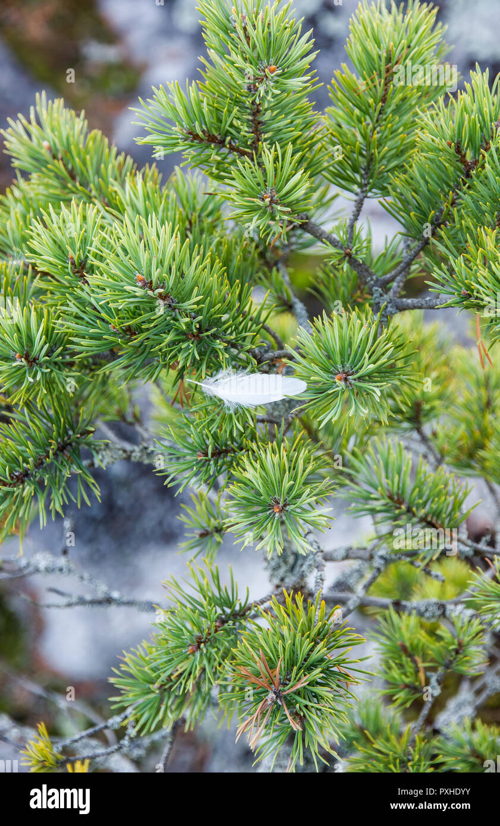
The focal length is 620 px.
Prompt: What's the depth to the white feather? Say it as you would aloud.
Response: Forty centimetres

Prompt: depth from camera for the surface at (194, 114)
Say it as you would aloud.
Response: Thirty-nine centimetres

Prompt: How far off is the surface at (268, 680) from whoever took this picture? Say it as you would aloud.
Response: Thirty-nine centimetres

